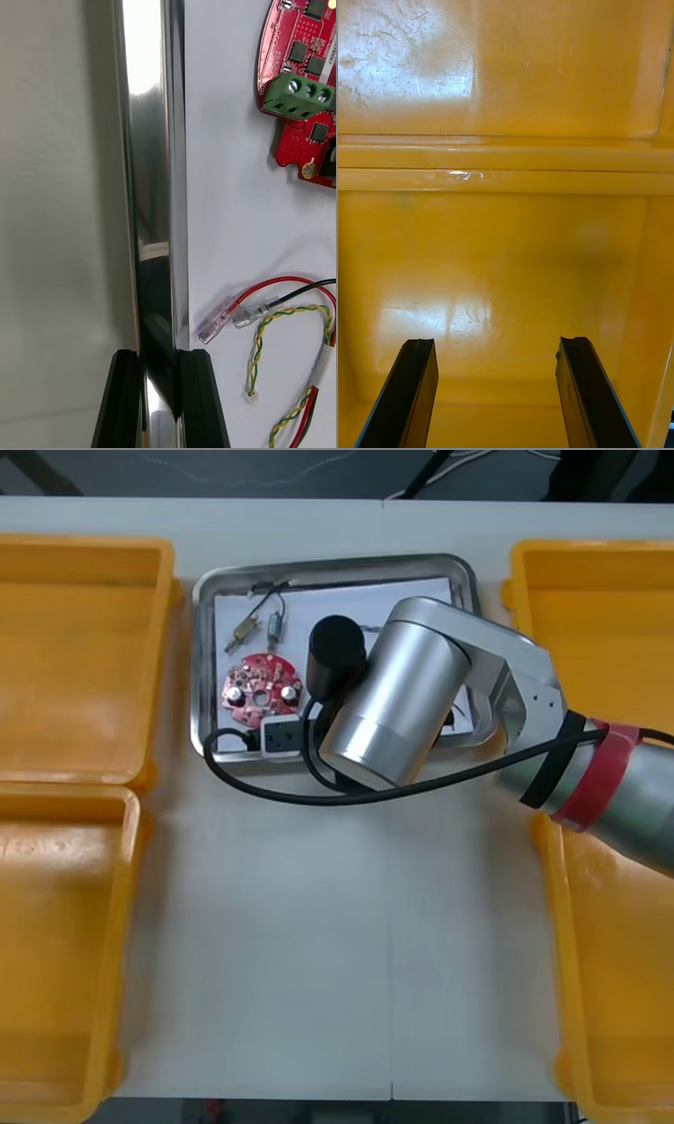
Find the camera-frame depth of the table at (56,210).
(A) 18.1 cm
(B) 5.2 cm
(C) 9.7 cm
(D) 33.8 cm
(C)
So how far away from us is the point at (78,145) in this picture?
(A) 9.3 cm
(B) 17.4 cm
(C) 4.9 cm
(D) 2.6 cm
(A)
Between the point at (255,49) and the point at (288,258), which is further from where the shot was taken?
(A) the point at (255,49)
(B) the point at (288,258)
(B)
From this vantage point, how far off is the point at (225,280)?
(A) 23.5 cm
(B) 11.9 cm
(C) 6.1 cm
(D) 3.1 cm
(B)
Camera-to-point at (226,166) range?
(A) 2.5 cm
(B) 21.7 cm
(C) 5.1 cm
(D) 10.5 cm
(D)
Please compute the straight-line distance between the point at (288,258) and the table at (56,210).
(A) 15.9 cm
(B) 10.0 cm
(B)
